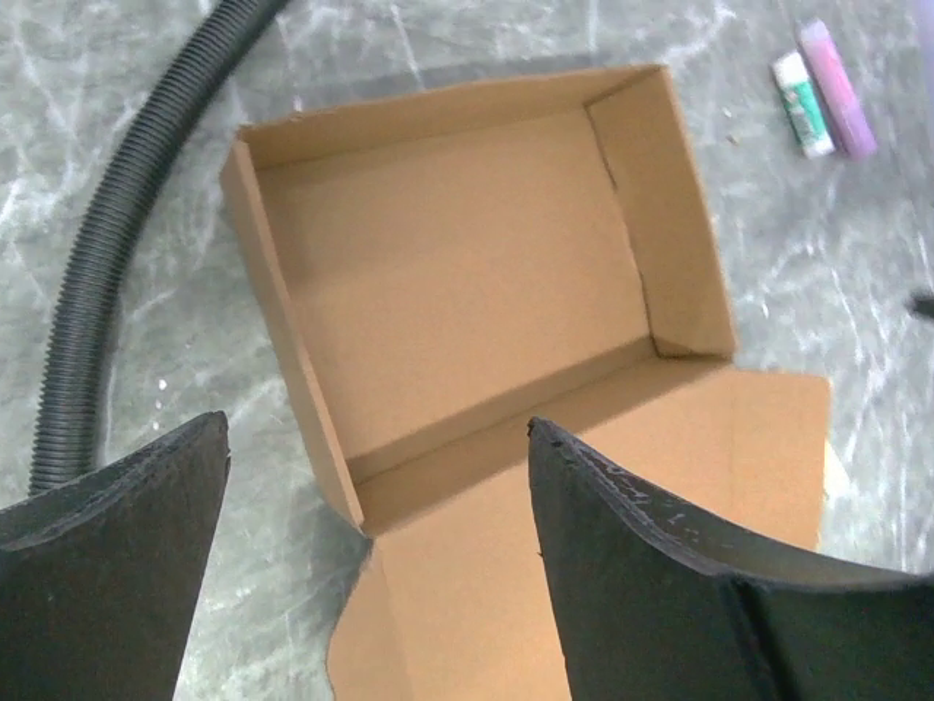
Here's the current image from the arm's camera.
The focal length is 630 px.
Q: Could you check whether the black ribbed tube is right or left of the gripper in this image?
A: Left
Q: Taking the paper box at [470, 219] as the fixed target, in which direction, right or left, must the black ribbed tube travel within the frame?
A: Right
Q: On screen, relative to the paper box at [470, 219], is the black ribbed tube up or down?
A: Down
